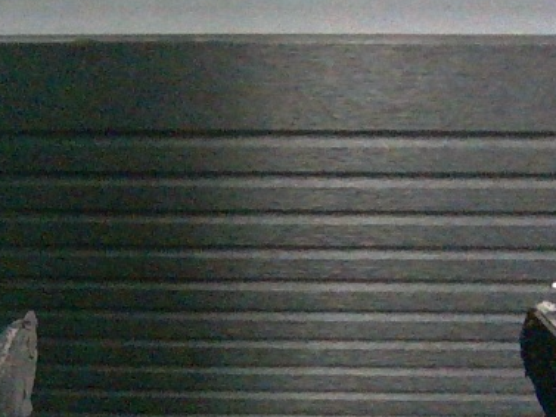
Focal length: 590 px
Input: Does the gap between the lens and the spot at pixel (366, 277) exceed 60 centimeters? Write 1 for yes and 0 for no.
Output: 0
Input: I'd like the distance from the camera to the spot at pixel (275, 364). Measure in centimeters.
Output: About 35.4 centimeters
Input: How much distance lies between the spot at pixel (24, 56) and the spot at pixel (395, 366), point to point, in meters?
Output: About 0.265 meters
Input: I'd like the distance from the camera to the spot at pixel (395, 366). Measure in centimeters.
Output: About 35.8 centimeters
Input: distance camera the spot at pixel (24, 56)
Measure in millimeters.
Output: About 243 millimeters
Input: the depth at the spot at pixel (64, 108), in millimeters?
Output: About 256 millimeters
